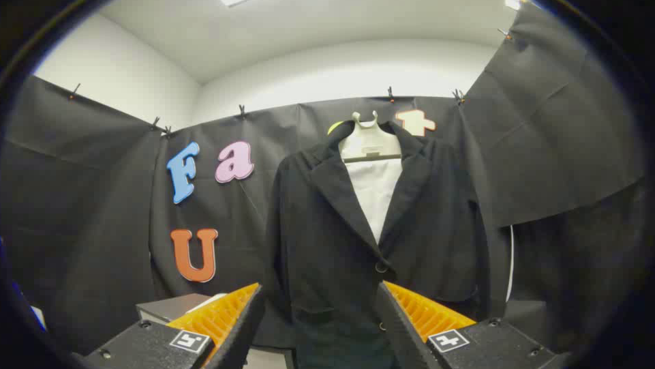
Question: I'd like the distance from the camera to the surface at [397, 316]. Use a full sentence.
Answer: Relative to the camera, the surface at [397, 316] sits at a depth of 9.6cm.

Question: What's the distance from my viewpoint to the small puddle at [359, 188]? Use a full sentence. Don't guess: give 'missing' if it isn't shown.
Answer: missing

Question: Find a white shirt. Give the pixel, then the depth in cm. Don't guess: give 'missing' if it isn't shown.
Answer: [375, 190], 40.5cm

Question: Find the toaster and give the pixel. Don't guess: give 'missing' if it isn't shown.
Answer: missing

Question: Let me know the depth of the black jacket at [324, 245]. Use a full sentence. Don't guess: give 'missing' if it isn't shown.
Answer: From where the picture was taken, the black jacket at [324, 245] is about 36.9cm away.

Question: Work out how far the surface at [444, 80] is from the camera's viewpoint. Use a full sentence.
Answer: The surface at [444, 80] has a depth from the camera of 121.6cm.

